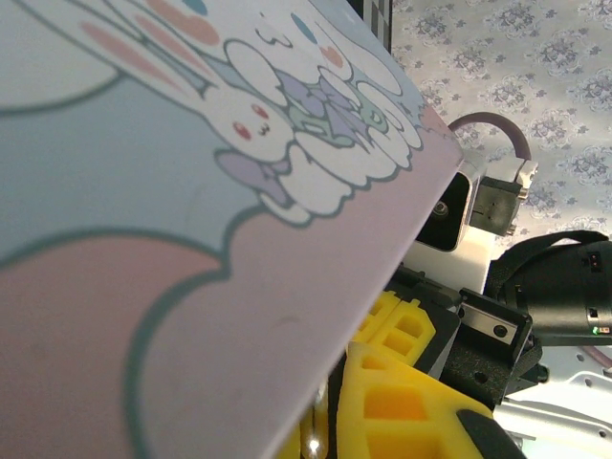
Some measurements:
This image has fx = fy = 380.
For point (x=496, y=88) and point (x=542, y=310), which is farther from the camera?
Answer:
point (x=496, y=88)
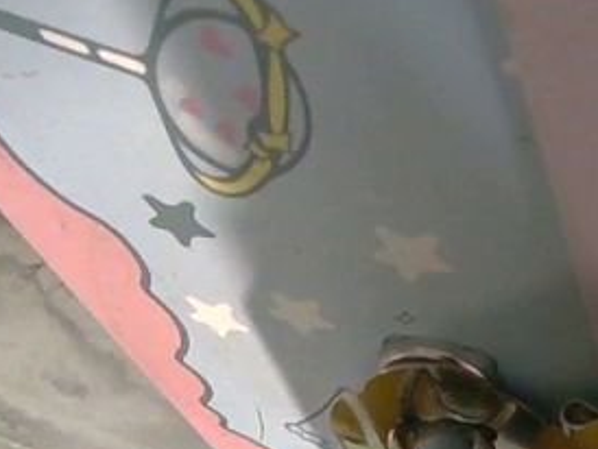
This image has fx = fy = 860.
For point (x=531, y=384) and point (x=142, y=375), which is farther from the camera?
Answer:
point (x=142, y=375)
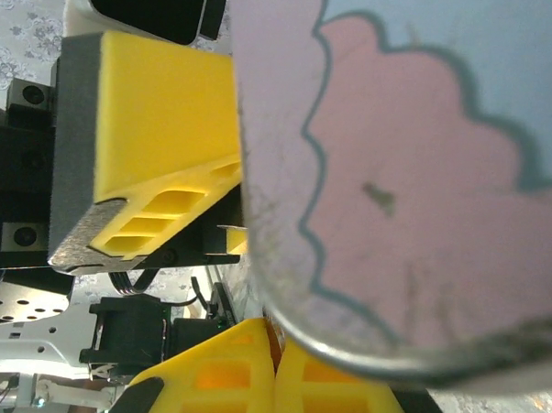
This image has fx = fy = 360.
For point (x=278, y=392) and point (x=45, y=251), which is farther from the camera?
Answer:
point (x=45, y=251)
